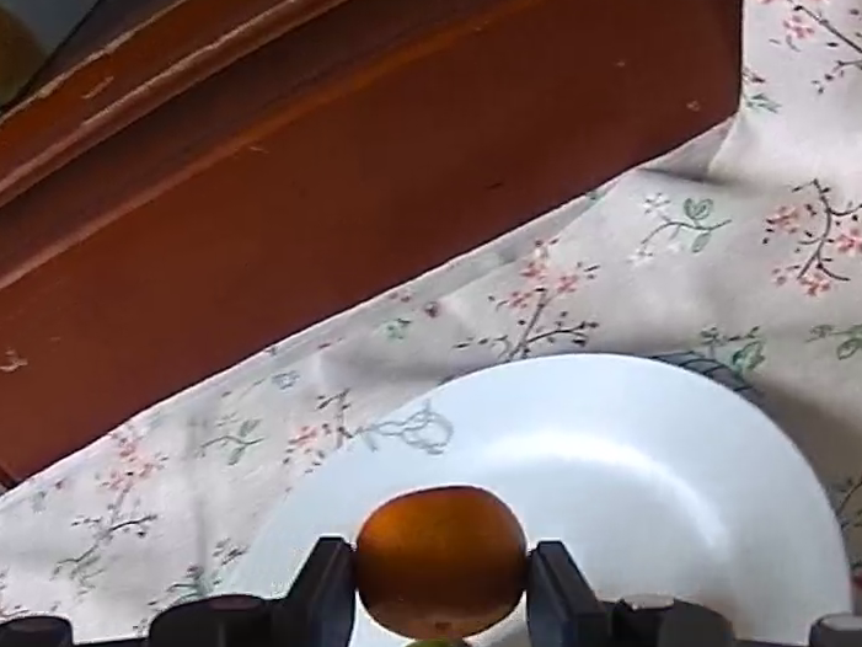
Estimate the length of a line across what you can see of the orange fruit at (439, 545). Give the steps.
Physical size: about 2.4 cm
Endpoints: (434, 487), (448, 637)
Apparent size = sqrt((448 - 434)^2 + (637 - 487)^2) = 151 px
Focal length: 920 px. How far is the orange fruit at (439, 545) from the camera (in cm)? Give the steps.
Depth = focal length * physical size / apparent size = 920 * 2.4 / 151 = 14.6 cm
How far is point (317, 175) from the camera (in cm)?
35.1
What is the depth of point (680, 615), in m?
0.095
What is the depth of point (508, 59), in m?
0.327
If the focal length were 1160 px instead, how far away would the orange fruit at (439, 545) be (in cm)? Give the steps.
Depth = focal length * physical size / apparent size = 1160 * 2.4 / 151 = 18.4 cm
